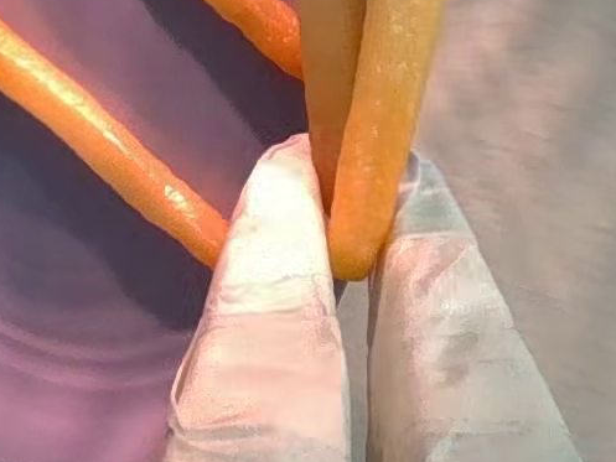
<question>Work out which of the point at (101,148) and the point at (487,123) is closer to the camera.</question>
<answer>The point at (101,148).</answer>
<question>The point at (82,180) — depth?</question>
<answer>7.2 inches.</answer>
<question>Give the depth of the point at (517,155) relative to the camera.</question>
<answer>11.0 inches.</answer>
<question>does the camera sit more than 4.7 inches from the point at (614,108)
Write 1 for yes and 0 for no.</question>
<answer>1</answer>
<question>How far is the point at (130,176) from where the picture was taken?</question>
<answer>6.3 inches.</answer>
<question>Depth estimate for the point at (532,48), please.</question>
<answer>10.6 inches.</answer>
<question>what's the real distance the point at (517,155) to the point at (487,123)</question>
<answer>0.6 inches.</answer>
